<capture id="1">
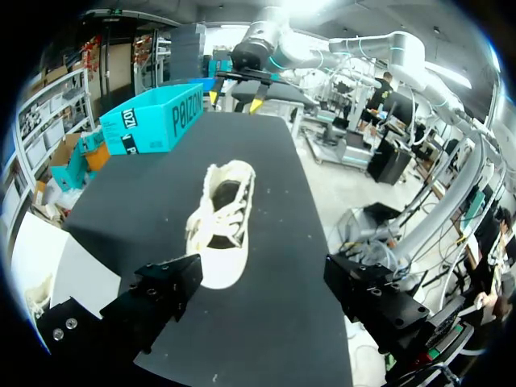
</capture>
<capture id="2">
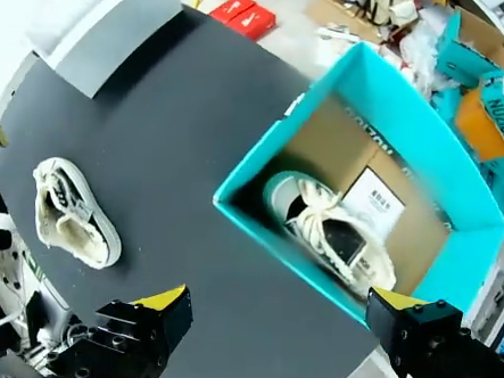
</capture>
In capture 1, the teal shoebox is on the left.
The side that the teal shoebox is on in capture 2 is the right.
